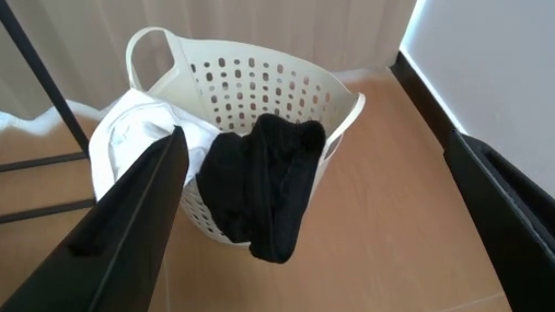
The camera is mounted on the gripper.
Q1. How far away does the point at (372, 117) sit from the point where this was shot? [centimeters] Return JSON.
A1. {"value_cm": 114.8}

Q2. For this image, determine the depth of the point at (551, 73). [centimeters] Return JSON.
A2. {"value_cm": 71.4}

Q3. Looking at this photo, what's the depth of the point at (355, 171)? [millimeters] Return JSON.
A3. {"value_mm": 1003}

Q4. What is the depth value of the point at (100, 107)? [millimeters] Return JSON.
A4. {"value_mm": 1105}

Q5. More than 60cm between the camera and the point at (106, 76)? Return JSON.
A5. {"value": true}

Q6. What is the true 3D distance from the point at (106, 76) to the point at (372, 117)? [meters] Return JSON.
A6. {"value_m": 0.816}

